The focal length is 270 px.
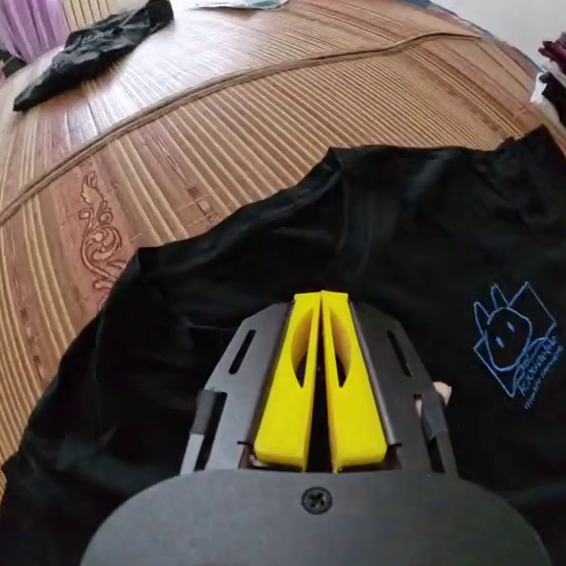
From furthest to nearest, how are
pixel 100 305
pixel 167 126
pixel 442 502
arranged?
pixel 167 126, pixel 100 305, pixel 442 502

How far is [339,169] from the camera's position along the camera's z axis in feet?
0.81

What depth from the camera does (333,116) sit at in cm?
28.9

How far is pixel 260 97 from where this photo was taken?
0.986 feet

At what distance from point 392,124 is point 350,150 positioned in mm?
99

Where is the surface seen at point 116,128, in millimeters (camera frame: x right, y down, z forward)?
(-220, -198, 283)

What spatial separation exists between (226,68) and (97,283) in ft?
1.16

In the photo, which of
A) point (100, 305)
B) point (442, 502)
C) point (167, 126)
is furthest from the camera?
point (167, 126)

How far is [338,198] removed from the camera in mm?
235

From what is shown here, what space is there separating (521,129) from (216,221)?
516 millimetres

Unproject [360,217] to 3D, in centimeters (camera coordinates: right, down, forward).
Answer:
(6.8, -5.8, 22.8)

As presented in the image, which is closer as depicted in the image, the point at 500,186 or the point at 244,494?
the point at 244,494

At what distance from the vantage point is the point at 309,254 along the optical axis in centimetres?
21.2

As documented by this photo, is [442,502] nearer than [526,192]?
Yes

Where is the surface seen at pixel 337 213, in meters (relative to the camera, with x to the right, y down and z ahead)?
(0.047, -0.062, 0.230)

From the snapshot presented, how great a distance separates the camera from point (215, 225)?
0.23 m

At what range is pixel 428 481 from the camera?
1.66 inches

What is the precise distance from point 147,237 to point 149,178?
2.78 inches

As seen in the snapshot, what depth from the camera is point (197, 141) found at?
0.877 feet

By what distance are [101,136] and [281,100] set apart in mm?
235

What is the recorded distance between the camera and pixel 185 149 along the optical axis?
0.26 metres

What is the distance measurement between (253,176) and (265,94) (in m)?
0.15

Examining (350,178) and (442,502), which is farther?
(350,178)
